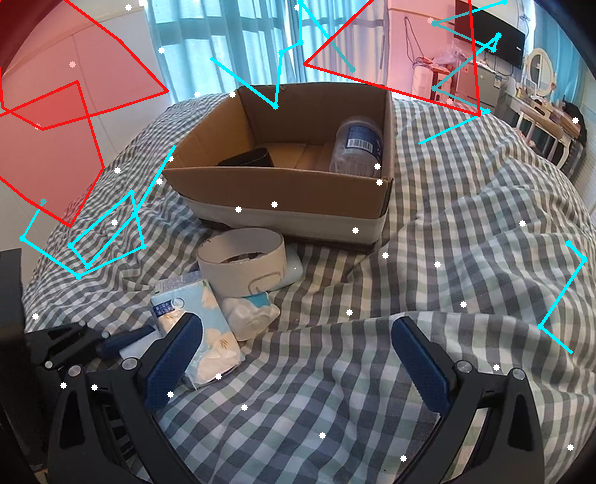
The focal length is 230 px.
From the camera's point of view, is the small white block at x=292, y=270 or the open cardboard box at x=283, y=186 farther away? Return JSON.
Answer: {"estimate": "small white block"}
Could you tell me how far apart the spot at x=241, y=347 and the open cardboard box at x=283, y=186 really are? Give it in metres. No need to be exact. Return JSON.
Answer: {"estimate_m": 0.14}
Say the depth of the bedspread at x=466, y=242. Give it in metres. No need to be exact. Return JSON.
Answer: {"estimate_m": 0.18}
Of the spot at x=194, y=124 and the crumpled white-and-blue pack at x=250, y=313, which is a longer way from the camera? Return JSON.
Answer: {"estimate": "spot at x=194, y=124"}
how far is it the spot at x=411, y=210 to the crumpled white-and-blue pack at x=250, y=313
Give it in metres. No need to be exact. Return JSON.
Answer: {"estimate_m": 0.21}
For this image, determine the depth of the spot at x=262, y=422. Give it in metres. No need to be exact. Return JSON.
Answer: {"estimate_m": 0.10}
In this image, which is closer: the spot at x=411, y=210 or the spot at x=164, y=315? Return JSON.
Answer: {"estimate": "spot at x=164, y=315"}
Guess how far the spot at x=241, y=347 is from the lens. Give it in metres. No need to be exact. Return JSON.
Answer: {"estimate_m": 0.18}
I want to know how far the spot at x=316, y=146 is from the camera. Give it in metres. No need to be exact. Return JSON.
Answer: {"estimate_m": 0.33}
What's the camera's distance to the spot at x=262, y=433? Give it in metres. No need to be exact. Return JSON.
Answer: {"estimate_m": 0.09}
